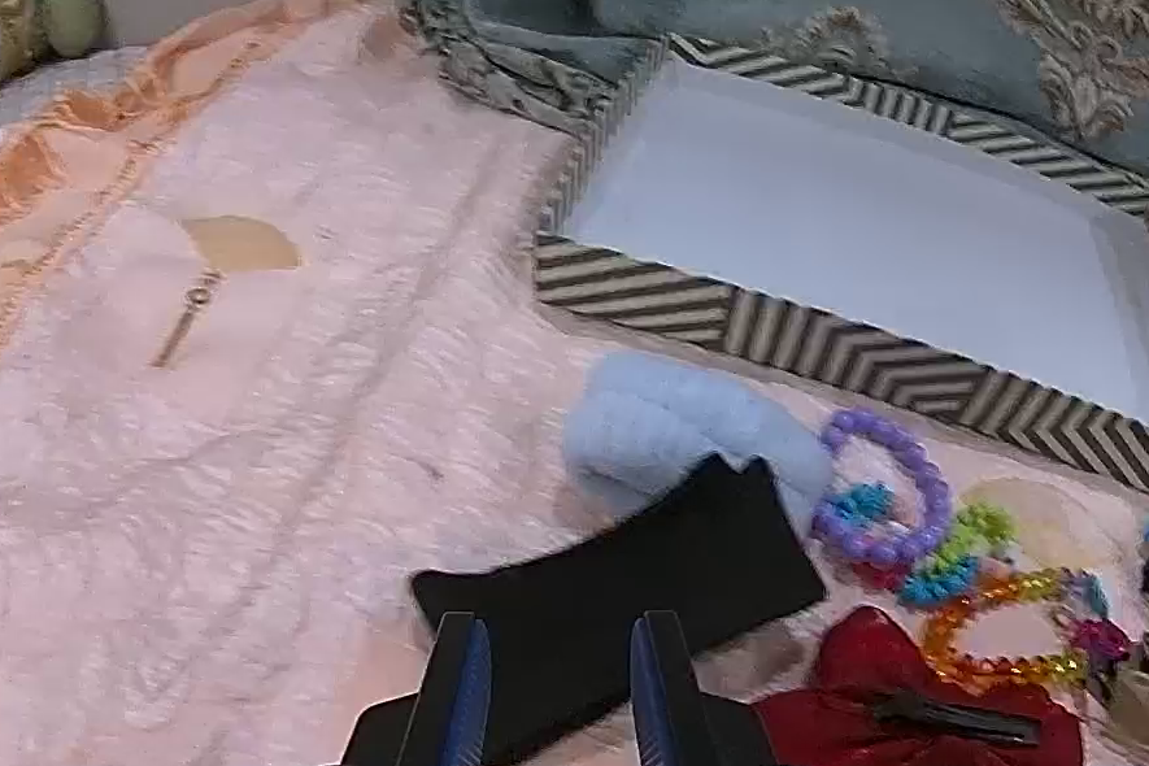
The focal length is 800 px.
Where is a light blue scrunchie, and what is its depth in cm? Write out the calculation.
Location: (644, 418)
Endpoints: (570, 415), (831, 480)
Apparent span = √((831 − 570)² + (480 − 415)²) = 269 px
True span ≈ 8.4 cm
Distance from the camera = focal length × true span / apparent span = 800 × 8.4 / 269 = 25.0 cm
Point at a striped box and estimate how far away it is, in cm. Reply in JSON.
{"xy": [579, 277], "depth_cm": 30.8}
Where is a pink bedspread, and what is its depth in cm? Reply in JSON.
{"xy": [133, 600], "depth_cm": 21.5}
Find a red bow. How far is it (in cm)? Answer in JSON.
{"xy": [825, 728], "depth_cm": 19.2}
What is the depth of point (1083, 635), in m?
0.23
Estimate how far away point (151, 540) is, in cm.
23.0
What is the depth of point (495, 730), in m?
0.19
